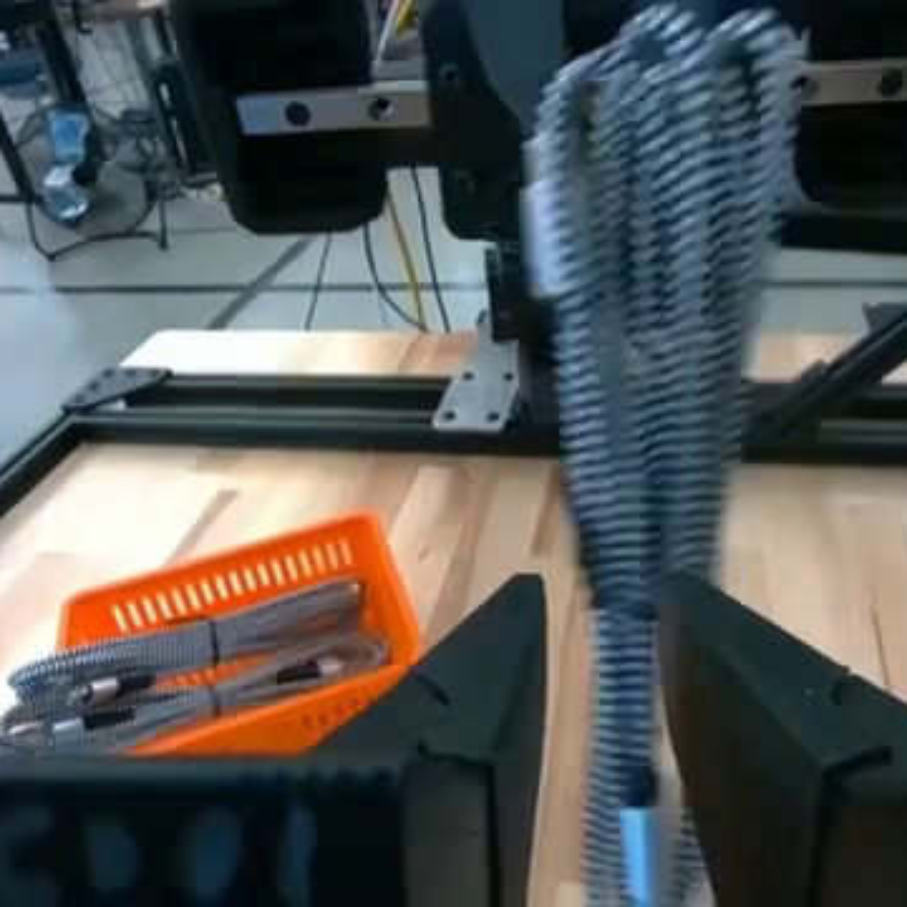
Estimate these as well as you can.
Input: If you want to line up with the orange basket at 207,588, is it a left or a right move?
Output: From what I can see, left.
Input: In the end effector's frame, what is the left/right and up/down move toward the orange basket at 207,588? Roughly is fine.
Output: It's 0.17 meters left and 0.14 meters down in the gripper's frame.
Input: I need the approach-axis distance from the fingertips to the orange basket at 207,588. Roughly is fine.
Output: 0.26 meters.
